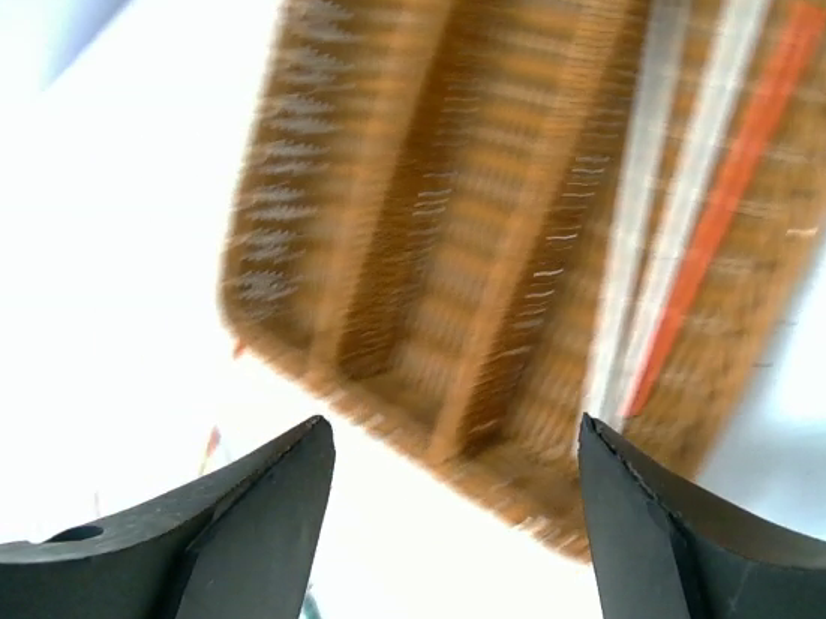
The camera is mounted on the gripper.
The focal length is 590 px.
<question>Measured only along the gripper's pointing direction, how far away from the fingertips is the brown wicker tray at column 414, row 257, in cm?</question>
<answer>Something like 17.8 centimetres.</answer>
<question>Horizontal alignment with the brown wicker tray at column 414, row 257 requires moving which way, left or right?</question>
<answer>left</answer>
